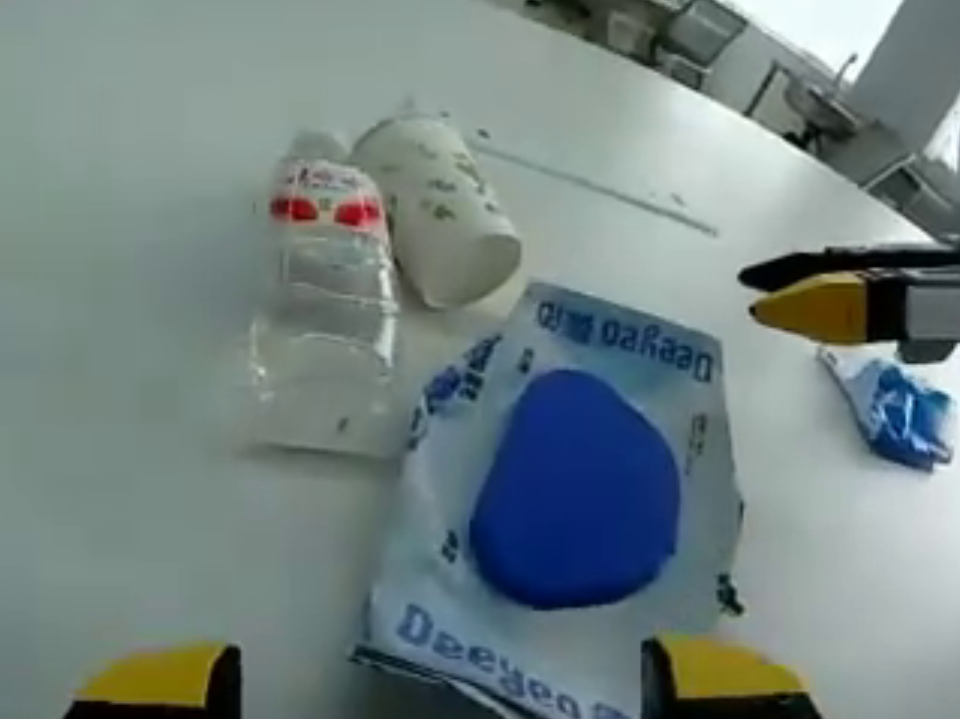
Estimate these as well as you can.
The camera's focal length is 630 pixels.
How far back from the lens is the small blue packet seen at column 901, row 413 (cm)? 39 centimetres
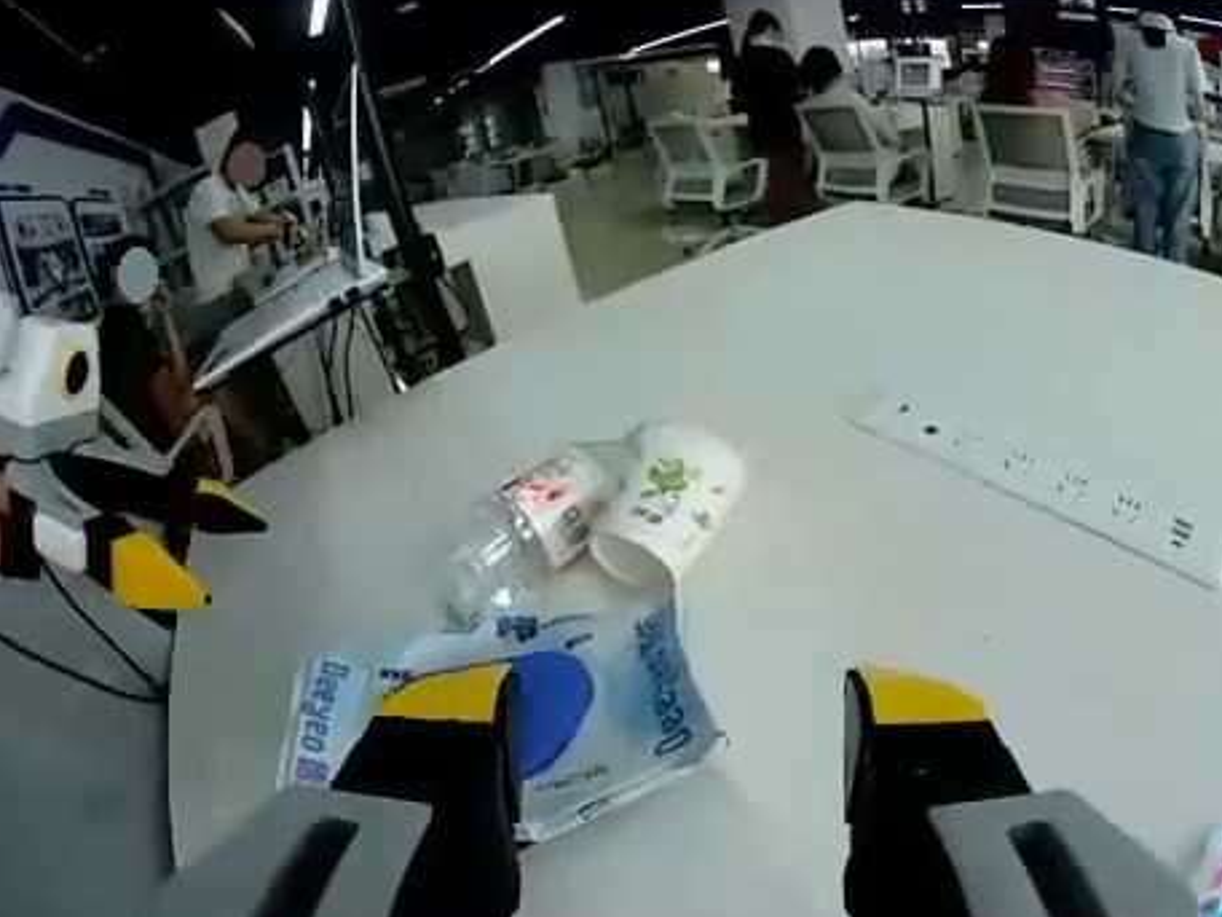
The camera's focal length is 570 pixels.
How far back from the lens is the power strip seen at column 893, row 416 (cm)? 40 centimetres
